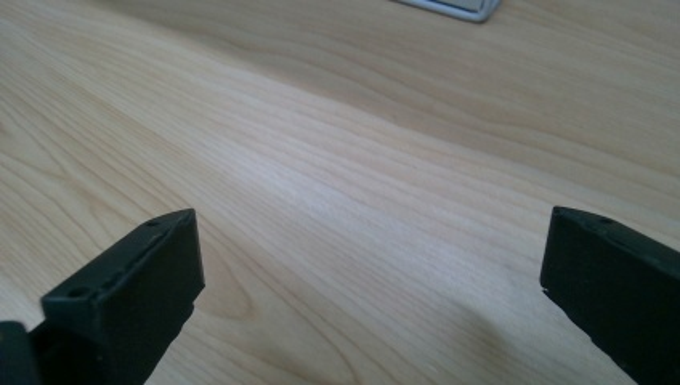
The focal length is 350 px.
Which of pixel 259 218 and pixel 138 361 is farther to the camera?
pixel 259 218

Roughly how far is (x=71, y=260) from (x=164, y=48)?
0.126 meters

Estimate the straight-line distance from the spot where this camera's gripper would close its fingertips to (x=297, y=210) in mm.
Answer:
36

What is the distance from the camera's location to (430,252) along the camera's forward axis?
0.419ft

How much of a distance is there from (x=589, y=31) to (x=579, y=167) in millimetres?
104

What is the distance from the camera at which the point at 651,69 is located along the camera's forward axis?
178mm

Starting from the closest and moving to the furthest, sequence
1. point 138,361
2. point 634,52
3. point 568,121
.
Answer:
point 138,361, point 568,121, point 634,52

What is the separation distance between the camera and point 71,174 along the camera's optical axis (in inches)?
5.87

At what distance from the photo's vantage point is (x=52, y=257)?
12.8 cm

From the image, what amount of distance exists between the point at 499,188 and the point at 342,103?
8.1 cm

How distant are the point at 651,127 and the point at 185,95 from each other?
0.221 m

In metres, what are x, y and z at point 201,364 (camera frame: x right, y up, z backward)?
(-0.043, -0.054, -0.109)

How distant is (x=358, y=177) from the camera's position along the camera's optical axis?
14.6 cm

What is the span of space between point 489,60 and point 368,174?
100mm

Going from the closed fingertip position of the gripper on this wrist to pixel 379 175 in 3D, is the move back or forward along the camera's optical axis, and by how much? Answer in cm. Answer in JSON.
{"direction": "forward", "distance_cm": 3.4}

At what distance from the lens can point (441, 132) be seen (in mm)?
159

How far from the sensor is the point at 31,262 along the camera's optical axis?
0.128 meters

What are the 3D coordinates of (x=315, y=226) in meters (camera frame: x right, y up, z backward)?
(-0.009, -0.013, -0.134)

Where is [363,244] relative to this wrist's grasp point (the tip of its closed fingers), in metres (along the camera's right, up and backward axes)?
(0.000, -0.013, -0.018)

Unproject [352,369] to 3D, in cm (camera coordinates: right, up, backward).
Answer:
(0.4, -5.5, -10.7)

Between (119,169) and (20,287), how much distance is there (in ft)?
0.179

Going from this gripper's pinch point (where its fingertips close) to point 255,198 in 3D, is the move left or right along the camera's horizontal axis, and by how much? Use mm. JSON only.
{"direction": "left", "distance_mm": 43}

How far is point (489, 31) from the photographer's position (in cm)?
19.9

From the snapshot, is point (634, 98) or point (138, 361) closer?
point (138, 361)

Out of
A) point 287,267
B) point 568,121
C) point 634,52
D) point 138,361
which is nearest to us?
point 138,361

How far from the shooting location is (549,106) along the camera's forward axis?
16.6 centimetres

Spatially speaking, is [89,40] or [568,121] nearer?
[568,121]
